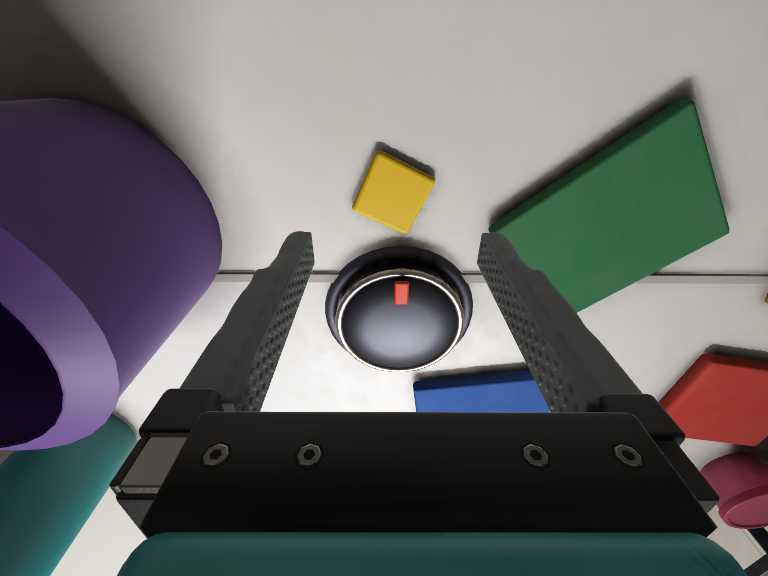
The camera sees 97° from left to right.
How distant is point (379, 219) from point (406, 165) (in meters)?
0.045

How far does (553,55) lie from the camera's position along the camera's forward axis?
21.9 centimetres

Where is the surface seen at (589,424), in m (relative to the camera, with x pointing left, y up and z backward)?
(-0.037, -0.024, -0.061)

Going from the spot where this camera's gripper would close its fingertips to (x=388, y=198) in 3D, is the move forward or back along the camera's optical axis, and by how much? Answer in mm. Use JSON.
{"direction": "forward", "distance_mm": 93}

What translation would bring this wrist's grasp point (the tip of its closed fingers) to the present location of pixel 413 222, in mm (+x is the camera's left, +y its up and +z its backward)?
(-18, 34, -112)

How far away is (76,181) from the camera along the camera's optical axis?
0.173 meters

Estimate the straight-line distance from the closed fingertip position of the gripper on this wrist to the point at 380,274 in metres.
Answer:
0.114

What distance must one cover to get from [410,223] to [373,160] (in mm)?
56

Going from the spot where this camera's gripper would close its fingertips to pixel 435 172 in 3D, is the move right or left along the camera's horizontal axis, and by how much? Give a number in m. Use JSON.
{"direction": "right", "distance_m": 0.033}

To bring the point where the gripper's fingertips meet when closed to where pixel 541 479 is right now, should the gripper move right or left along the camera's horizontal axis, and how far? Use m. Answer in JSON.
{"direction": "right", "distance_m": 0.018}

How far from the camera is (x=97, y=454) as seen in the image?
1.214 ft

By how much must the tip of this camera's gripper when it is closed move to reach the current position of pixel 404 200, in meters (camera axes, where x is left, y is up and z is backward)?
(-0.010, 0.047, -0.094)

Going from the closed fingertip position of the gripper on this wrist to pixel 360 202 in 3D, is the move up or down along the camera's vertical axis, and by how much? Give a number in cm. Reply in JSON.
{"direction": "up", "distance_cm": 4.6}

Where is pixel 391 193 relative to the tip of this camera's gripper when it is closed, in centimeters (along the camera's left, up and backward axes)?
(0.0, 5.2, -9.1)

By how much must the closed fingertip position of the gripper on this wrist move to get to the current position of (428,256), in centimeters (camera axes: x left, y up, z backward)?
(-3.2, 0.7, -12.2)

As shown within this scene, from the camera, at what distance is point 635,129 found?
0.779 ft

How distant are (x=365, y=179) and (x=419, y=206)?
46 millimetres

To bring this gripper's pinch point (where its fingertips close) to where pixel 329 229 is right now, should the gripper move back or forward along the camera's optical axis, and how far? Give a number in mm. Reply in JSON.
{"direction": "forward", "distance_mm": 115}

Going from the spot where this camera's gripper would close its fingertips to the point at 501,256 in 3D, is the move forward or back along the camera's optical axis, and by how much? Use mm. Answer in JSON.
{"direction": "back", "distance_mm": 26}

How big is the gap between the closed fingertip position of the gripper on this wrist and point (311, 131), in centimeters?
13.2
